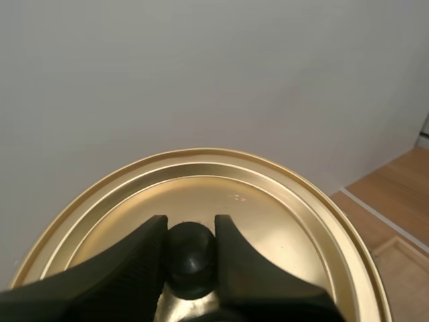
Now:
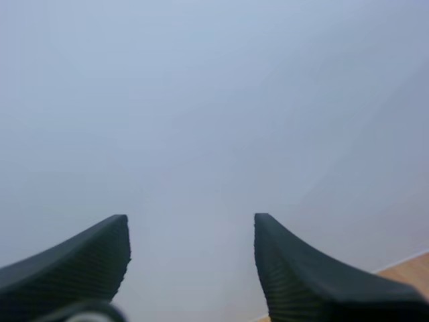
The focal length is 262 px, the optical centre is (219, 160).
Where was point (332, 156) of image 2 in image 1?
[245, 128]
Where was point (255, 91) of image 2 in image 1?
[165, 62]
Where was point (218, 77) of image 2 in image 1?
[119, 45]
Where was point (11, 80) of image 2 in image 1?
out of view
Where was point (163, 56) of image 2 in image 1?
[39, 14]
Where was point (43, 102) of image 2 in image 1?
out of view
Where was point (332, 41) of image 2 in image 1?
[247, 10]
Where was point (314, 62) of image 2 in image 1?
[228, 32]
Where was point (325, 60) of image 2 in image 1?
[239, 29]
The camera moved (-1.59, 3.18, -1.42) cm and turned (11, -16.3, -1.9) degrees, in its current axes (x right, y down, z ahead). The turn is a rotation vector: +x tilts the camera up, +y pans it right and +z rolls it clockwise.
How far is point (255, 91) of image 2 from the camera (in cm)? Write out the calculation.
Match in image 1: (165, 62)
Lens distortion: small
With the camera's turn undone = (165, 62) rotated by (-11, 16.3, 1.9) degrees = (244, 117)
Disparity in y = 117 - 91 = 26 px
Pixels from centre = 117 - 160 = -43 px
Depth = (focal length * move down - pixels from centre * move ahead) / disparity = (262 * 3.18 - (-43) * (-1.42)) / 26 = (833.16 - 61.06) / 26 = 772.1 / 26 = 29.7 cm
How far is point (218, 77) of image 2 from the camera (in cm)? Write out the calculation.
Match in image 1: (119, 45)
Lens distortion: small
With the camera's turn undone = (119, 45) rotated by (-11, 16.3, 1.9) degrees = (204, 104)
Disparity in y = 104 - 77 = 27 px
Pixels from centre = 104 - 160 = -56 px
Depth = (focal length * move down - pixels from centre * move ahead) / disparity = (262 * 3.18 - (-56) * (-1.42)) / 27 = (833.16 - 79.52) / 27 = 753.64 / 27 = 27.9 cm
